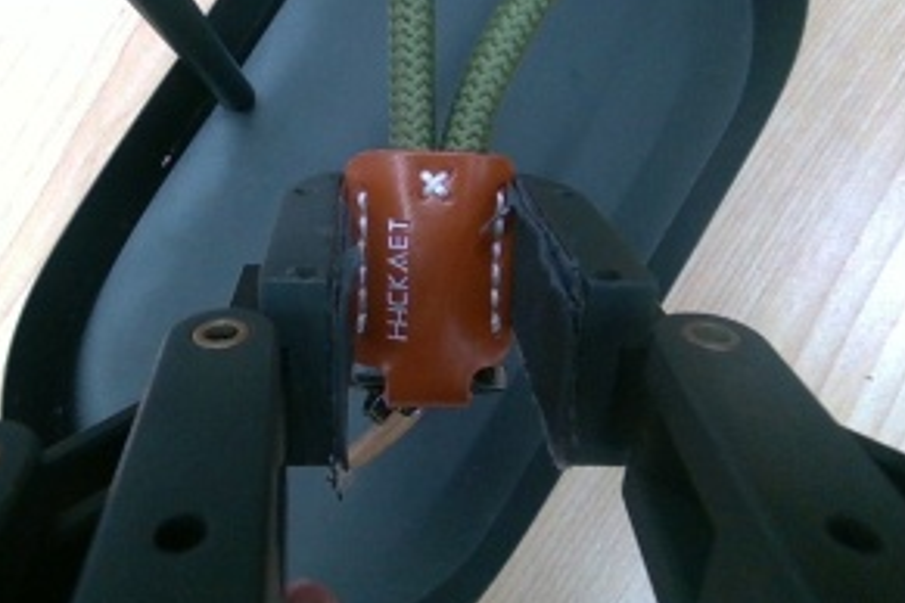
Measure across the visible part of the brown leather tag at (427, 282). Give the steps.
Real span ≈ 3.6 cm
Opposite edges: (427, 150), (427, 405)
Apparent span = 405 − 150 = 255 px
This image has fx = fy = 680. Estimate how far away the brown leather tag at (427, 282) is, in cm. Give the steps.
Depth = focal length × real span / apparent span = 680 × 3.6 / 255 = 9.6 cm
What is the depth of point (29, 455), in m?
0.061
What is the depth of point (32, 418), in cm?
20.0
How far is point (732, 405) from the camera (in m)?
0.064
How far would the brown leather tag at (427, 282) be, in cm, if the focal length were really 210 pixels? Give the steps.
Depth = focal length × real span / apparent span = 210 × 3.6 / 255 = 3.0 cm
